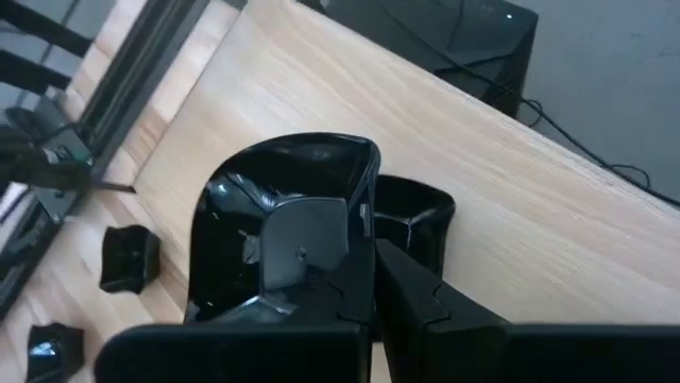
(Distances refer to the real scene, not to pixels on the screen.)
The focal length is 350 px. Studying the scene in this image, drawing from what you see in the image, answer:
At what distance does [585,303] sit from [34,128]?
70.9 cm

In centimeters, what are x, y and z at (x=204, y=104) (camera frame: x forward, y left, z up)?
(27.1, 10.6, 6.9)

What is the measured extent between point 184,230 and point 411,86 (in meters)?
0.19

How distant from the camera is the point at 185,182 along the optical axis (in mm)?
267

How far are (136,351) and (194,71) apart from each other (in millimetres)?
529

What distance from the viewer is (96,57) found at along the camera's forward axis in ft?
1.92

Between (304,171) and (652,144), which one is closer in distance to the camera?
(304,171)

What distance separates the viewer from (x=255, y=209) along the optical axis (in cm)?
12.3

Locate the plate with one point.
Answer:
(418, 217)

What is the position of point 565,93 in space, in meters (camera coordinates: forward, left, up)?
(0.930, -0.606, 0.271)

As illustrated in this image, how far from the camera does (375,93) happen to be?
0.706 feet

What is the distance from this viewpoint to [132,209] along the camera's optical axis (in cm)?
50.6

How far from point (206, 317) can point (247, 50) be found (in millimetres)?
207

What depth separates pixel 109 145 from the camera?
1.781 ft

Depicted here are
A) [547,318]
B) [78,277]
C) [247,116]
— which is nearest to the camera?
[547,318]

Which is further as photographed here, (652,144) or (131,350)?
(652,144)

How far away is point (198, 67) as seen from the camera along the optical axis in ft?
1.62

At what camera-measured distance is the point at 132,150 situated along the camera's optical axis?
524mm
